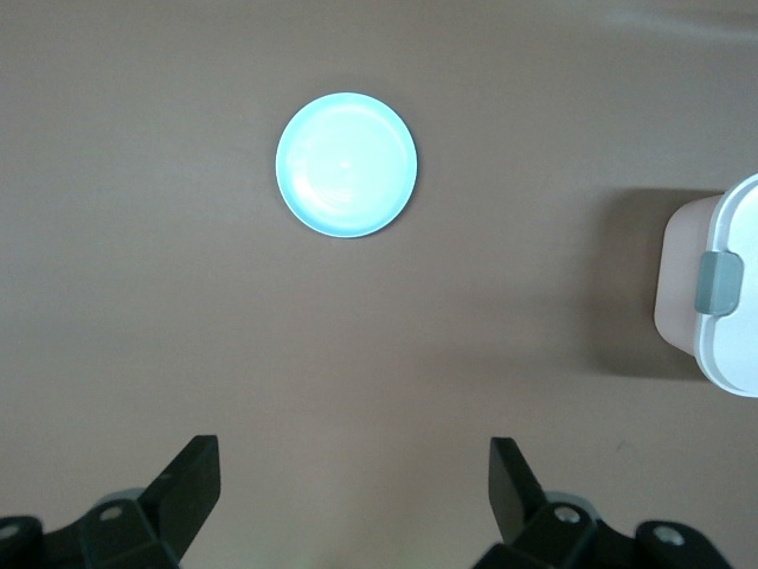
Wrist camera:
Prompt: Can the hand, opened 340 millimetres, get around the light blue plate?
Response: yes

Prompt: What is the distance between the camera and the light blue plate?
Response: Close to 604 millimetres.

